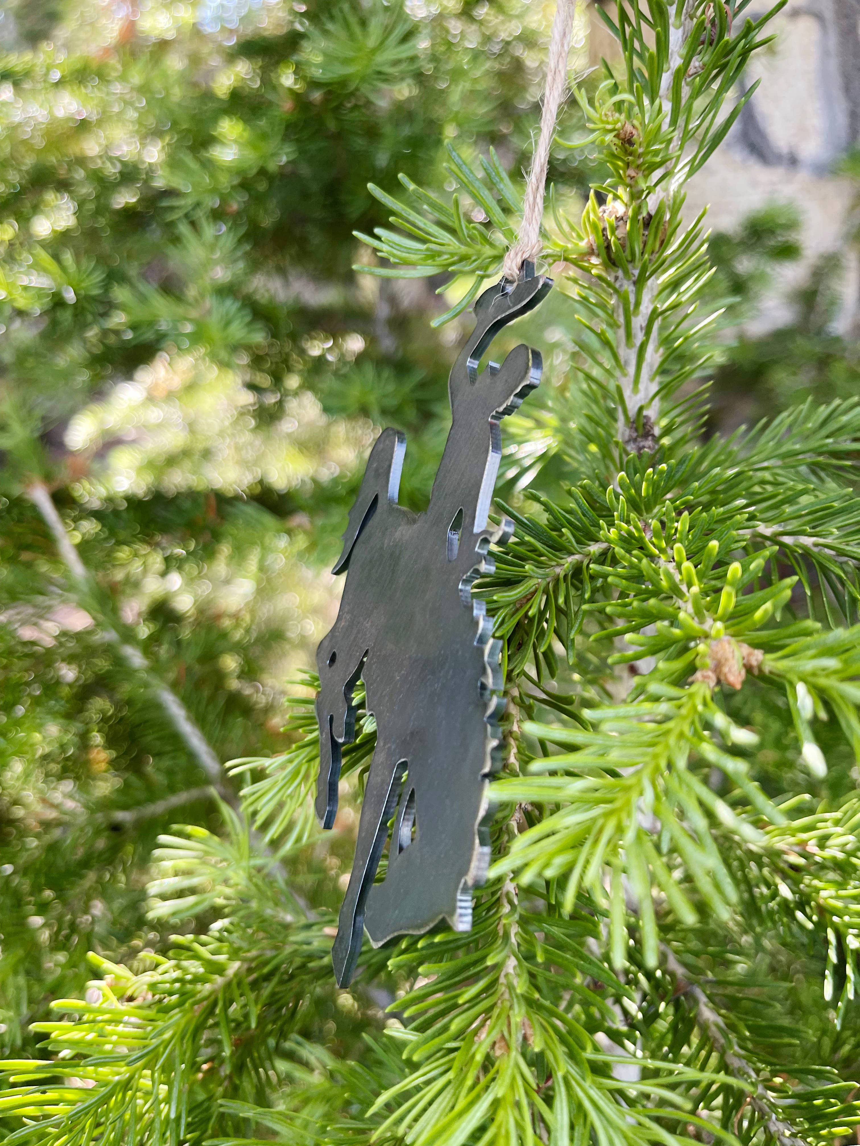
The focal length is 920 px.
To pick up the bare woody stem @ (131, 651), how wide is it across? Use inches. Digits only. 0.2
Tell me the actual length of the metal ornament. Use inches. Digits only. 4.0
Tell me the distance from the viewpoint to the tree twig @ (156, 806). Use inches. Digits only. 9.6
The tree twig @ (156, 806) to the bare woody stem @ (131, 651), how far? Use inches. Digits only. 1.7
